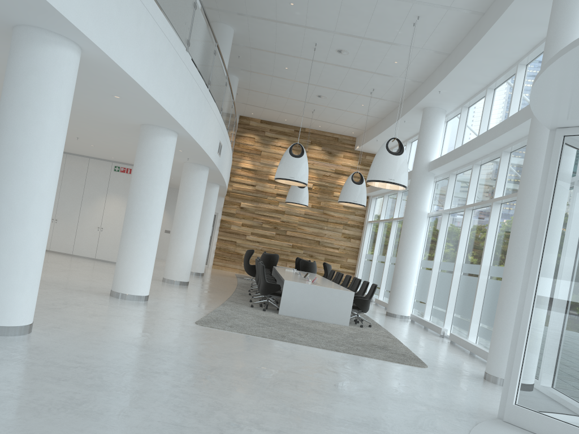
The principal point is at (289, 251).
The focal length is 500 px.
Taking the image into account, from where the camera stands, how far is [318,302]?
10477 millimetres

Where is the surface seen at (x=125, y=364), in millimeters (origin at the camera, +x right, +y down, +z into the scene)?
(-1584, 1089, 4852)

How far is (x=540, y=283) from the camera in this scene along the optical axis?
5193 mm

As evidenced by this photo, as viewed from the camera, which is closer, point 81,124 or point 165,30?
point 165,30

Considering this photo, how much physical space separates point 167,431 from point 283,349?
3601 millimetres

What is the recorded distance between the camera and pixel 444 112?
47.4 feet

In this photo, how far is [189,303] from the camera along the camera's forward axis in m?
9.81

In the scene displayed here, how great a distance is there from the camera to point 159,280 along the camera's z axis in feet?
42.8

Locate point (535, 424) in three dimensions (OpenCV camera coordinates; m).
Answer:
(2.45, 1.73, 5.01)

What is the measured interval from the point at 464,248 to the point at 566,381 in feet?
24.6

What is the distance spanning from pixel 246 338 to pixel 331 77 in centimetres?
1032

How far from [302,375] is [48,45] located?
435 centimetres

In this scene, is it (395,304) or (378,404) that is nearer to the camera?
(378,404)

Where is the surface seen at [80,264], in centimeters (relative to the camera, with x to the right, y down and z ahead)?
(-554, 35, 1329)

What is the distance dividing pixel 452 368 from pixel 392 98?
10.5m

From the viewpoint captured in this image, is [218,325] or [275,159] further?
[275,159]

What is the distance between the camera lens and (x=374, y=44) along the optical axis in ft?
40.3

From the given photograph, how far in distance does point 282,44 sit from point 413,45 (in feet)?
11.3

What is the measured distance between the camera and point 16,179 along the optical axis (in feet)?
16.4

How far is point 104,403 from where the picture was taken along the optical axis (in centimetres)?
373

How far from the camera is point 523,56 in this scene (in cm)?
1032

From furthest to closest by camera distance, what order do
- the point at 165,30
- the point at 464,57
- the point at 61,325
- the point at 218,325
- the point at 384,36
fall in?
the point at 384,36 > the point at 464,57 > the point at 218,325 > the point at 165,30 > the point at 61,325

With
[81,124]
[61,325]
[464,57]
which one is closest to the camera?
[61,325]
